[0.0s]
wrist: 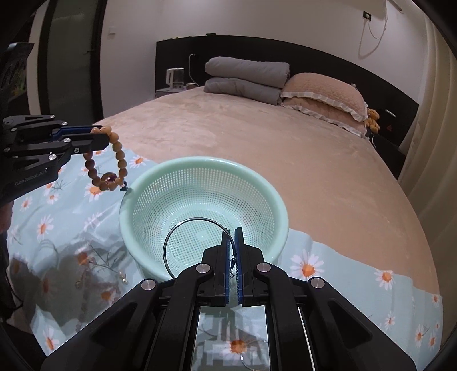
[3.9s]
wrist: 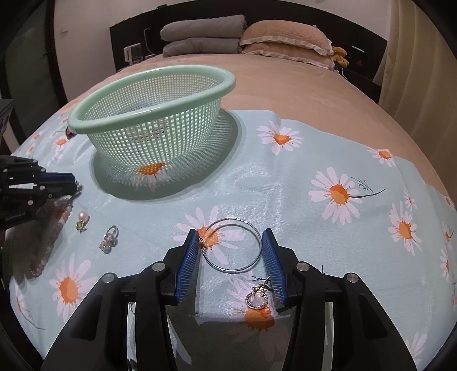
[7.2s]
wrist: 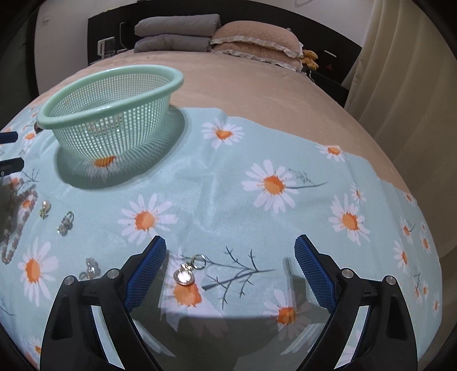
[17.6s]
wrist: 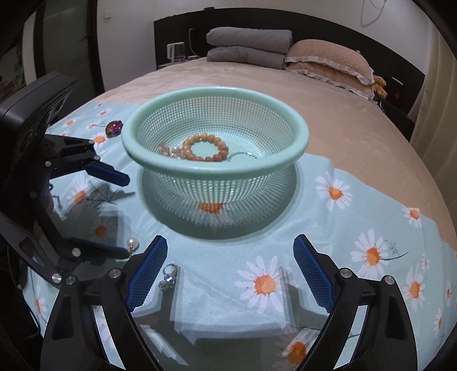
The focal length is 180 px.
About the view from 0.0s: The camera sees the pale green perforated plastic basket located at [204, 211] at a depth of 0.295 meters.
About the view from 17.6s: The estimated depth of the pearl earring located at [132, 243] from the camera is 0.148 meters.
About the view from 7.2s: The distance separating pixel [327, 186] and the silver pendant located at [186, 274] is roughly 0.182 meters.
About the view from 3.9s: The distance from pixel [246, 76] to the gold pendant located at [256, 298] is 0.516 meters.
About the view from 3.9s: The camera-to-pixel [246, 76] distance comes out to 0.425 meters.
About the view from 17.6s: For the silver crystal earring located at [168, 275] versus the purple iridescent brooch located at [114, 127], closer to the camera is the silver crystal earring.
